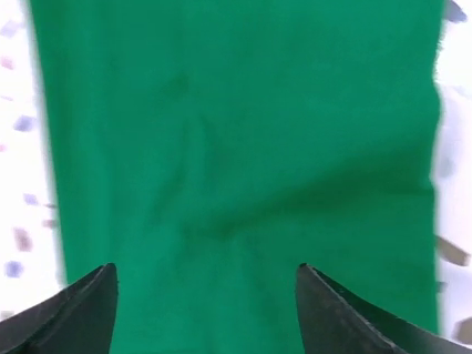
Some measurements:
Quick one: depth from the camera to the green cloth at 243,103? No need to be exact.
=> 21 cm
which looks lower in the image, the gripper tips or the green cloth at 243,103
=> the gripper tips
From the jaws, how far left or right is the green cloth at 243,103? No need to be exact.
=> 2 cm right
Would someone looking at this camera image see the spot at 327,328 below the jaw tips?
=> yes
